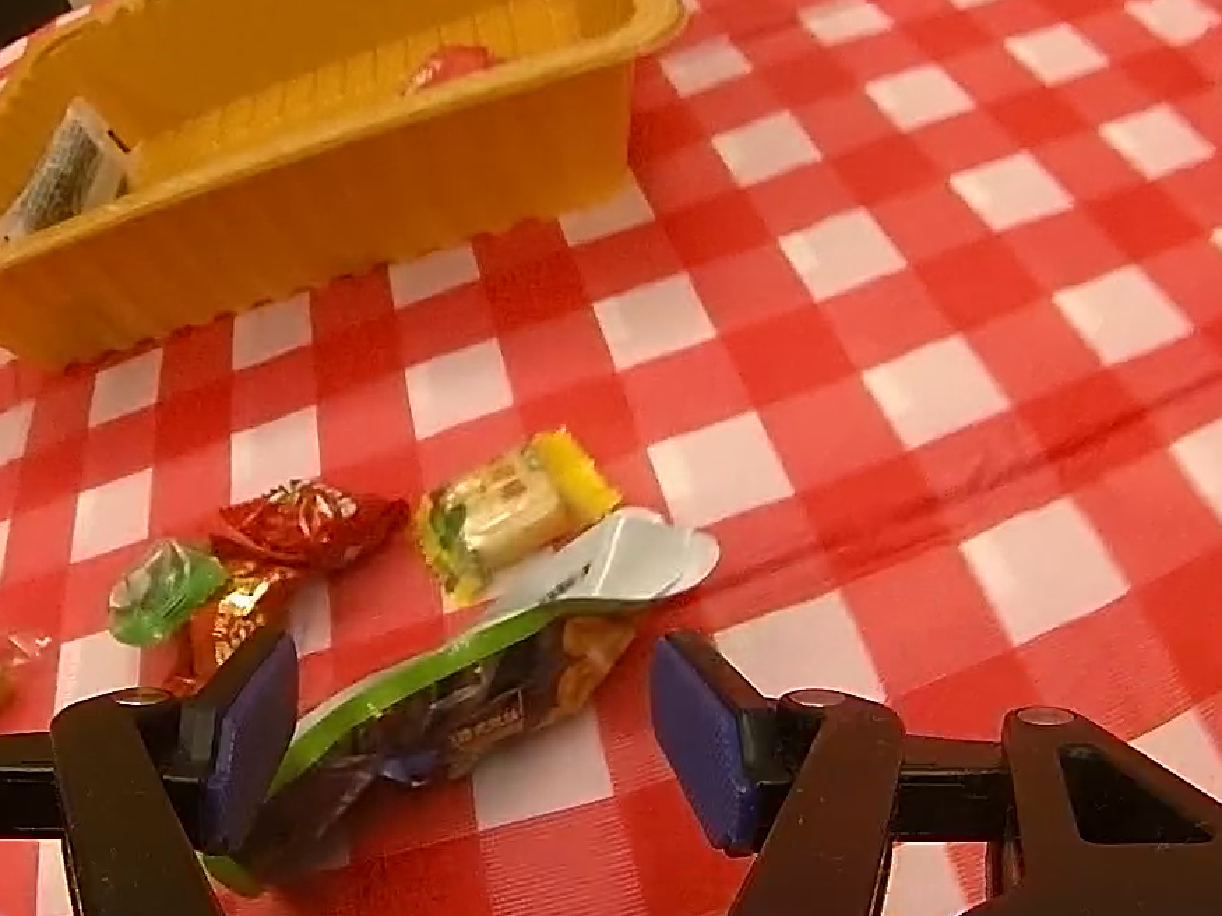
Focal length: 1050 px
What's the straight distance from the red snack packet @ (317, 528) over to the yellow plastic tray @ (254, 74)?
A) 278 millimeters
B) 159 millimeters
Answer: A) 278 millimeters
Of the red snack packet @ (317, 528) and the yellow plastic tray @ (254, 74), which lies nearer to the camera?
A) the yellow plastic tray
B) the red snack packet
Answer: B) the red snack packet
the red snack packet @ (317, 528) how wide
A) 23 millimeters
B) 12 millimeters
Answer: A) 23 millimeters
